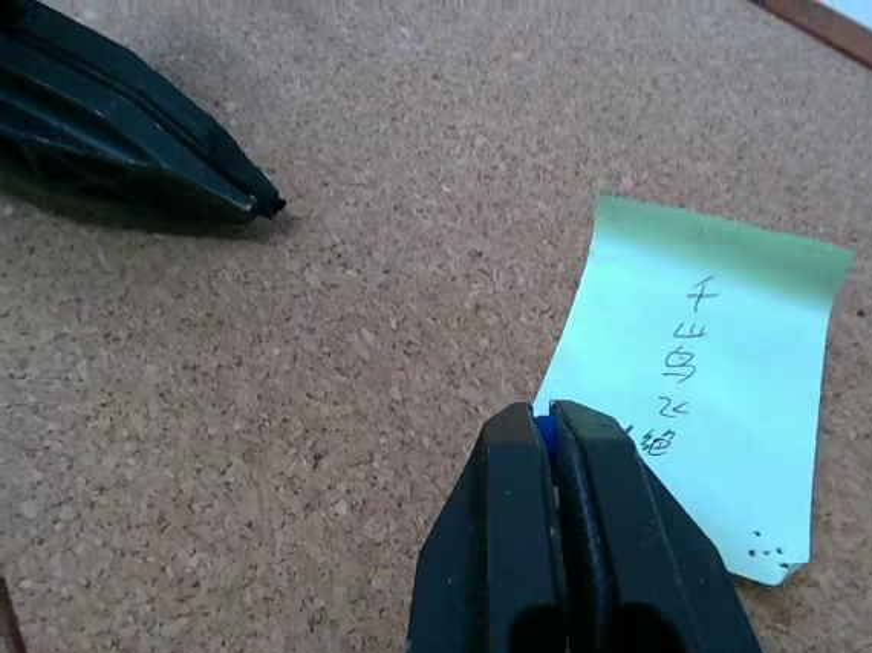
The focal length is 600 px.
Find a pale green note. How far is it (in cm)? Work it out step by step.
Position in the image: (695, 335)
Edge pixels: (554, 356), (818, 418)
Size in pixels = √((818 − 554)² + (418 − 356)²) = 271 px
Real size ≈ 5.8 cm
Depth = focal length × real size ÷ size in pixels = 600 × 5.8 ÷ 271 = 12.8 cm
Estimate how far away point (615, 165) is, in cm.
17.2
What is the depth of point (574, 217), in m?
0.159
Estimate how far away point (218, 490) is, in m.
0.114
